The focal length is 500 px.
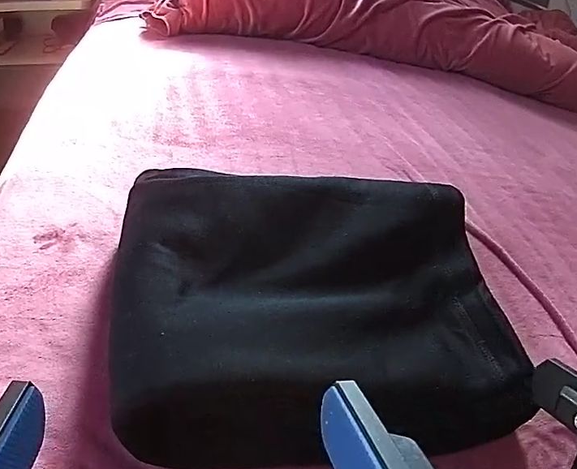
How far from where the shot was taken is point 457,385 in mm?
276

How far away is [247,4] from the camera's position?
100.9 centimetres

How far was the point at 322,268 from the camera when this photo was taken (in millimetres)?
331

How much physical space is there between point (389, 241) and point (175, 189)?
6.30 inches

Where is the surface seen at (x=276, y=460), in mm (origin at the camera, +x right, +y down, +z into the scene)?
(-3, 130, 269)

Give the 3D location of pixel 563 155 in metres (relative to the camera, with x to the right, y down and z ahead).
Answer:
(0.564, -0.158, 0.891)

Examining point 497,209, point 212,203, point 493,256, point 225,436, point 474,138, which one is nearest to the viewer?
point 225,436

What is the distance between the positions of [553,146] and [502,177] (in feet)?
1.075

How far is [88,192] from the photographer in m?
0.471

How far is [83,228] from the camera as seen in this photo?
42.5 cm

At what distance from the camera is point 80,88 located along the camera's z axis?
2.273 feet

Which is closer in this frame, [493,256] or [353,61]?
[493,256]

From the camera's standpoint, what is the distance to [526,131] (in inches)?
37.06

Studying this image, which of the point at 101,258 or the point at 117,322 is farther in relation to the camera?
the point at 101,258

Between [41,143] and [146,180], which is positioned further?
[41,143]

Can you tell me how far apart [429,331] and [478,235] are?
26.1cm

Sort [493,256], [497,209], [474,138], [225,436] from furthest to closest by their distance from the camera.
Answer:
[474,138] > [497,209] > [493,256] > [225,436]

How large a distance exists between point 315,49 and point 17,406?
1.085 metres

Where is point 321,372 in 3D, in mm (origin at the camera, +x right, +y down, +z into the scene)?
(19, 71, 255)

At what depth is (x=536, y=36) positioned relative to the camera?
1238 mm

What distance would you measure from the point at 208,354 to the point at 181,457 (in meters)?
0.061

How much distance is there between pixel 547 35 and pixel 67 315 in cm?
158.3

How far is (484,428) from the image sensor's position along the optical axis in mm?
296
